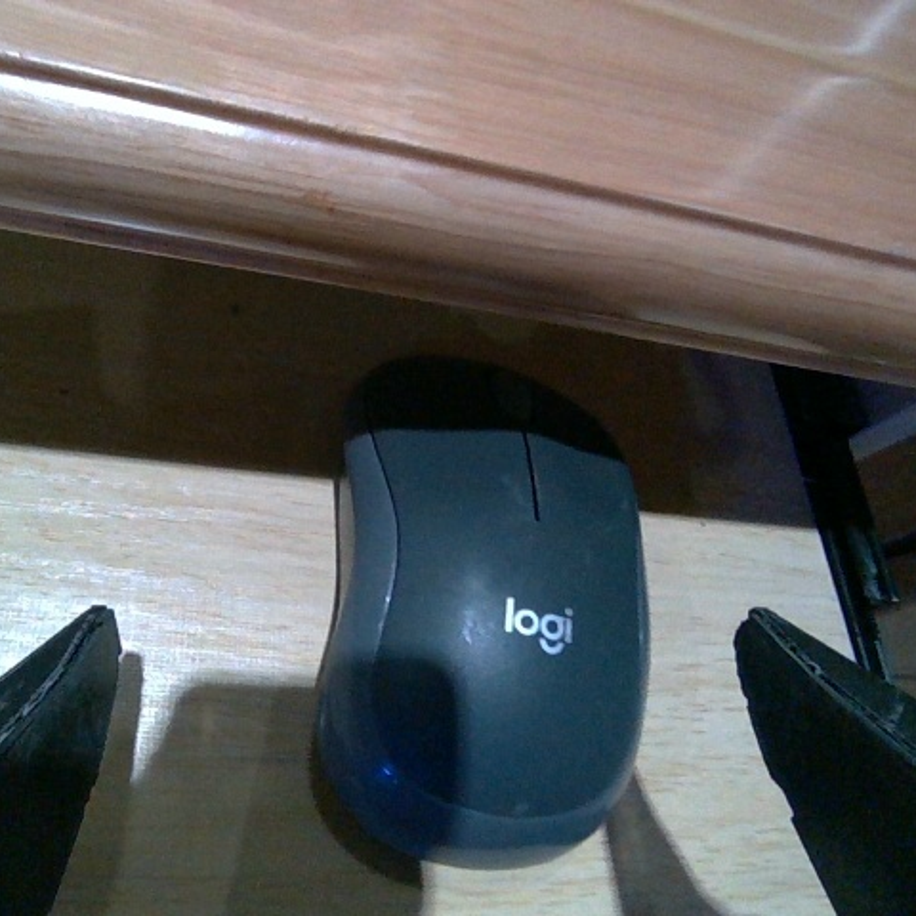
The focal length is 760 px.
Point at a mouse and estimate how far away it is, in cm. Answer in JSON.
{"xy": [483, 632], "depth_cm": 11.5}
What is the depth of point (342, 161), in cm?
8.0
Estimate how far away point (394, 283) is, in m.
0.090
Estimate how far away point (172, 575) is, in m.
0.137
